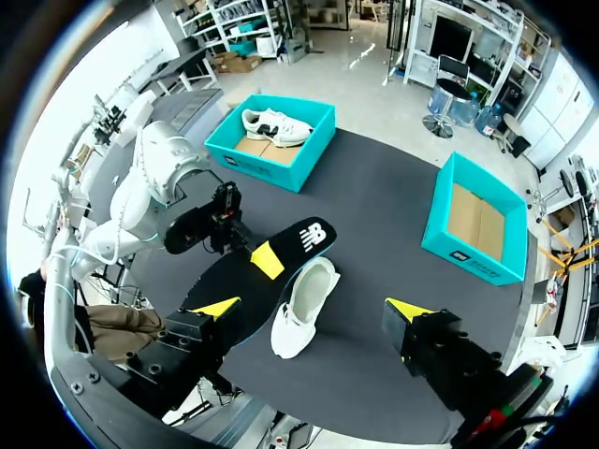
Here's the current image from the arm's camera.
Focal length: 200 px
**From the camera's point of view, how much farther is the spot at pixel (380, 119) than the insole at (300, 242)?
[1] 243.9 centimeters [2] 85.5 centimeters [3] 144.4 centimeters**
[3] 144.4 centimeters

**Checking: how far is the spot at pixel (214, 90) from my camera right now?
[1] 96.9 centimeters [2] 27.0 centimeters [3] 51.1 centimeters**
[1] 96.9 centimeters

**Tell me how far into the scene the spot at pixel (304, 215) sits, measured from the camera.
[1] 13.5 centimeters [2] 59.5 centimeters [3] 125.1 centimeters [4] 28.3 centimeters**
[2] 59.5 centimeters

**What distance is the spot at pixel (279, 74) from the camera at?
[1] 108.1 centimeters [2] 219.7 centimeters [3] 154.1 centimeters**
[2] 219.7 centimeters

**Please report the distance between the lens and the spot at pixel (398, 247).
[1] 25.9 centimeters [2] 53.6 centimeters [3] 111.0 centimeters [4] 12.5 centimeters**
[2] 53.6 centimeters

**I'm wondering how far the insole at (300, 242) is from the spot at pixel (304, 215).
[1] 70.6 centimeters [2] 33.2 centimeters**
[2] 33.2 centimeters

